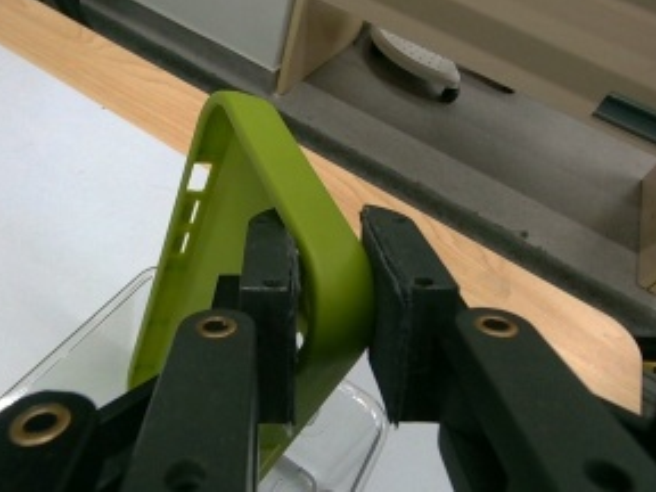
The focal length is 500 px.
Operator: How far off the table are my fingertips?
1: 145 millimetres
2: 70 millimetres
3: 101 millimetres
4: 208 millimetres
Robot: 1
